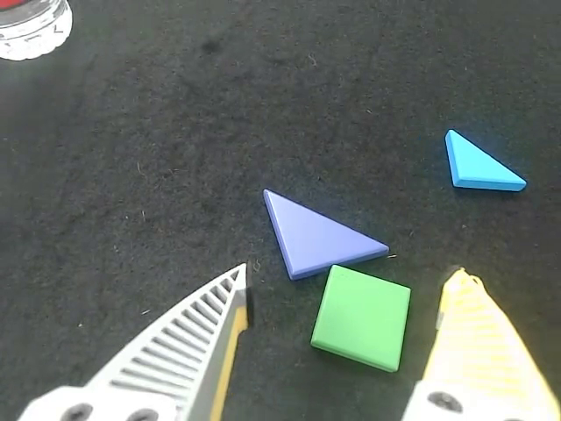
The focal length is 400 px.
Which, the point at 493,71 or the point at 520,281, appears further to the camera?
the point at 493,71

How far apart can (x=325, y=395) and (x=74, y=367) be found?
3.97 inches

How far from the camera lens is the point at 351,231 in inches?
7.22

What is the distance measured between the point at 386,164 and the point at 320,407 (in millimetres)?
124

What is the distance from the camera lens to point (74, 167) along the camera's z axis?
210 millimetres

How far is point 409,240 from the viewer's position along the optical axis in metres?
0.192

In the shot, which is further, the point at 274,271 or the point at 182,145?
the point at 182,145

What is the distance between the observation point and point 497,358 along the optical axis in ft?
0.283

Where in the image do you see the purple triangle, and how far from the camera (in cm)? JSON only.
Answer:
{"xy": [320, 237], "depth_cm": 18.2}

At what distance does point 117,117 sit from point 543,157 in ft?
0.780

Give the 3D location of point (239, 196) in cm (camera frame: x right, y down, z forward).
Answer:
(-1.6, -0.5, 20.2)

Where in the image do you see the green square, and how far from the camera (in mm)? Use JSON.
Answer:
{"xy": [360, 317], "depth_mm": 162}

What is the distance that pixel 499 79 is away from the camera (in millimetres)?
248

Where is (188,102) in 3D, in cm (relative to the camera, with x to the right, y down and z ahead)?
(-4.9, -6.1, 23.5)

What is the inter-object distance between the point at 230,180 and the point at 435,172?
4.28 inches

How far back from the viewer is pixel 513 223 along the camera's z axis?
0.197 metres

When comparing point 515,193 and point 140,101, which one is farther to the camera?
point 140,101

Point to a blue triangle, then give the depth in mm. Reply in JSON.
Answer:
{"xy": [481, 164], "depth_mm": 205}

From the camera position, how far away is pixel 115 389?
0.082 m

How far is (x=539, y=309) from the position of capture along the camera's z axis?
0.578 feet
